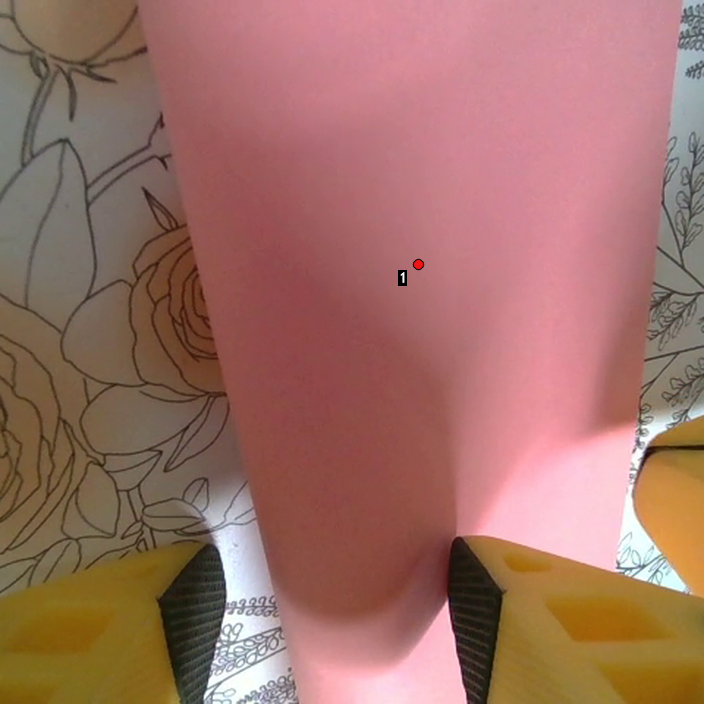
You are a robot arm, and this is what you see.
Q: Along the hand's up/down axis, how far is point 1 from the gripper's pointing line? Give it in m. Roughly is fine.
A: up 0.05
